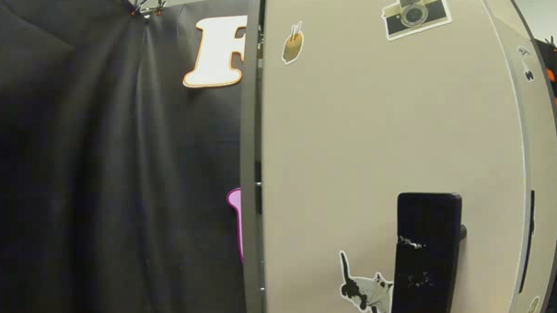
**What depth would a depth sensor at the camera report for the point at (153, 7) in centimetres?**
Roughly 82.5cm from the viewpoint.

**From this vantage point, how far off is the point at (116, 138) in centimetres?**
About 66.1cm.

**Using depth, how far is the point at (124, 28) from the point at (153, 7) in centimetres?**
Approximately 17.6cm.

**what's the real distance the point at (179, 131) to the point at (158, 108)
Use centimetres.**
I get 9.8cm.

**How much distance lies between the point at (183, 295) and the point at (202, 252), point to point in centimetres?**
Around 14.6cm.

**What distance separates the point at (158, 108) from the camera in centimetres?**
Looks like 73.6cm.

